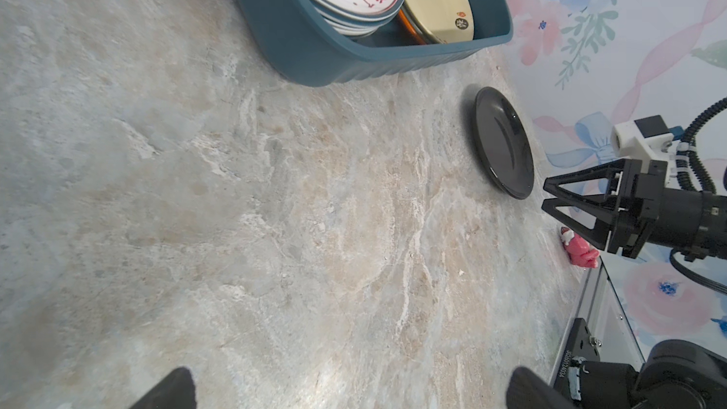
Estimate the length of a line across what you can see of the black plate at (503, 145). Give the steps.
Actual size: about 14.6 cm
Opposite edges: (483, 88), (520, 198)
Size in pixels = sqrt((520 - 483)^2 + (198 - 88)^2) = 116 px
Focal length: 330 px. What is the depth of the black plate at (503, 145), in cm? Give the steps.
Depth = focal length * actual size / size in pixels = 330 * 14.6 / 116 = 41.5 cm
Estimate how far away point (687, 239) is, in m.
0.31
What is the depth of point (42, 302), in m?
0.14
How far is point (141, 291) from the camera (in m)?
0.16
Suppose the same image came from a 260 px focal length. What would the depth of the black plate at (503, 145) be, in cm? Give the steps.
Depth = focal length * actual size / size in pixels = 260 * 14.6 / 116 = 32.7 cm
